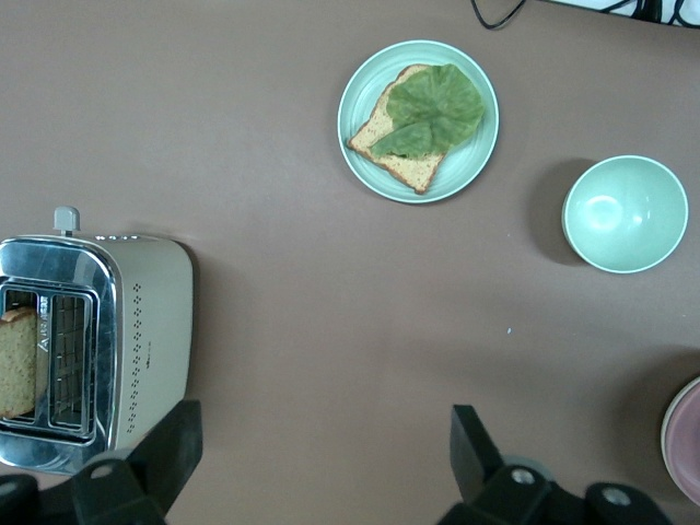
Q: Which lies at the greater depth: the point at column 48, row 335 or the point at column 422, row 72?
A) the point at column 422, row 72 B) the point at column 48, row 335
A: A
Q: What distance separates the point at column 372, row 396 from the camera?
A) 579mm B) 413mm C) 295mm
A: A
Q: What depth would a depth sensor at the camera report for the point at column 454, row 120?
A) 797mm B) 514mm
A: B
